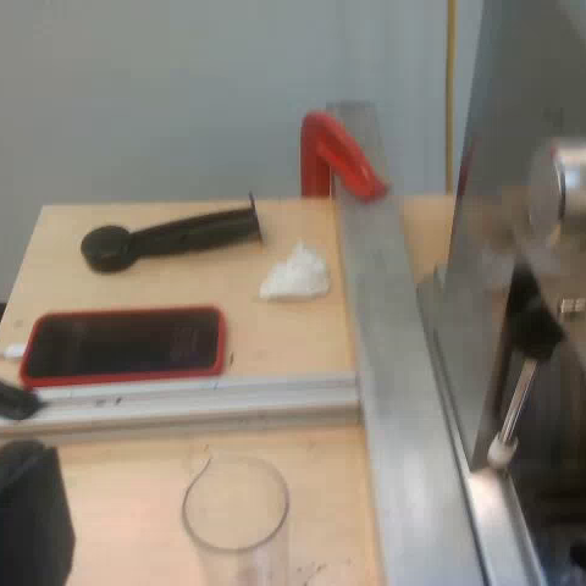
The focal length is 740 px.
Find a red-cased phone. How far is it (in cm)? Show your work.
Position in the image: (122, 344)
Endpoints: (24, 352), (226, 338)
Apparent size = √((226 − 24)² + (352 − 338)²) = 202 px
True size ≈ 14.8 cm
Distance from the camera = focal length × true size ÷ apparent size = 740 × 14.8 ÷ 202 = 54.2 cm
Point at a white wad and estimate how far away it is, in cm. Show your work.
Position in the image: (297, 275)
Endpoints: (268, 273), (326, 269)
Apparent size = √((326 − 268)² + (273 − 269)²) = 58 px
True size ≈ 4.7 cm
Distance from the camera = focal length × true size ÷ apparent size = 740 × 4.7 ÷ 58 = 60.0 cm
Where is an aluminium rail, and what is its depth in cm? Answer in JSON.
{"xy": [136, 403], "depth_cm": 50.3}
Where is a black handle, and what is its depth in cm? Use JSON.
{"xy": [171, 235], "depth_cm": 63.3}
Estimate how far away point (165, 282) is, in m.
0.62
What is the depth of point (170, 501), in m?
0.48
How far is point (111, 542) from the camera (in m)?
0.46
